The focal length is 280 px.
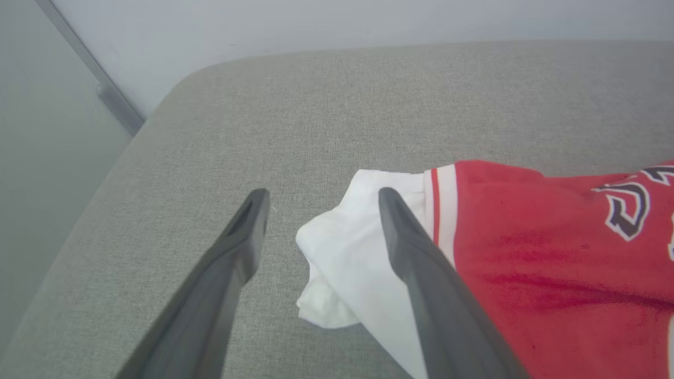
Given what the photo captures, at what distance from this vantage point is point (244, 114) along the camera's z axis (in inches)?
11.69

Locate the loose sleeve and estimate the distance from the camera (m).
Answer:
(342, 248), 0.168 m

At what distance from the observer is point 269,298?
0.594 ft

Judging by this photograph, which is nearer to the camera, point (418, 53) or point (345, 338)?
point (345, 338)

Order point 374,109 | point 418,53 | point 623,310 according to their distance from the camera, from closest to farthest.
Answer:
point 623,310 < point 374,109 < point 418,53

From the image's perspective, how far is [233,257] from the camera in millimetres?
76

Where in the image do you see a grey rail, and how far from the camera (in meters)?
(114, 101), 0.657 meters

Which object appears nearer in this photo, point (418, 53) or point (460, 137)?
point (460, 137)

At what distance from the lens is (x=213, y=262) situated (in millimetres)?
72

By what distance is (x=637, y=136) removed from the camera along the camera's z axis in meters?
0.22

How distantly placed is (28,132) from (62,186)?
124 millimetres

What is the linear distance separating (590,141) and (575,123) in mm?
23

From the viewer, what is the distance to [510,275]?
156mm

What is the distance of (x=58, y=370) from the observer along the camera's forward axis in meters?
0.18

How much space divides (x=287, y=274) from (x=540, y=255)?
153 millimetres

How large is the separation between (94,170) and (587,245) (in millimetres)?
855

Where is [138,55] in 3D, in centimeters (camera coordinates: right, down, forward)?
(-44.5, -30.1, 58.8)

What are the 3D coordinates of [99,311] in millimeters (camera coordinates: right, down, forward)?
(-171, 88, 194)

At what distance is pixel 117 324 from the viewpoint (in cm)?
18.5
